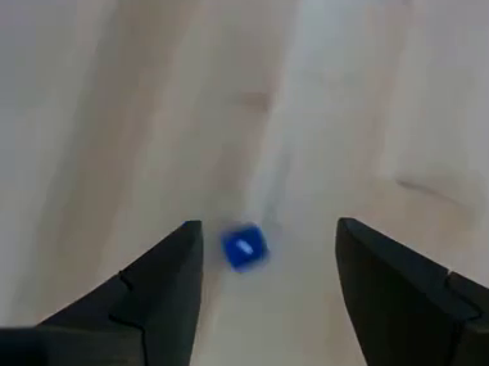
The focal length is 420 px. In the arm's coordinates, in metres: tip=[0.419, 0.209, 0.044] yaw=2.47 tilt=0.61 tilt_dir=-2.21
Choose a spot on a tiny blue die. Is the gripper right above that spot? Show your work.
Tiny blue die: pixel (241, 248)
Where the gripper would land: (270, 256)
Error right in the image: about -0.010 m
Error up in the image: about 0.002 m
Image right, in the arm's axes = (cos(yaw), sin(yaw)) = (cos(2.47), sin(2.47)) = (-0.783, 0.622)
Image up, in the arm's axes = (-sin(yaw), cos(yaw)) = (-0.622, -0.783)
Move = error right * image right + error up * image up = -0.010 * (-0.783, 0.622) + 0.002 * (-0.622, -0.783) = (0.007, -0.008) m
Goal = tip + move = (0.419, 0.209) + (0.007, -0.008) = (0.426, 0.201) m
Length of the move = sqrt(0.007^2 + (-0.008)^2) = 0.011 m
Lined up (within 0.02 m)? 0.011 < 0.02, so yes
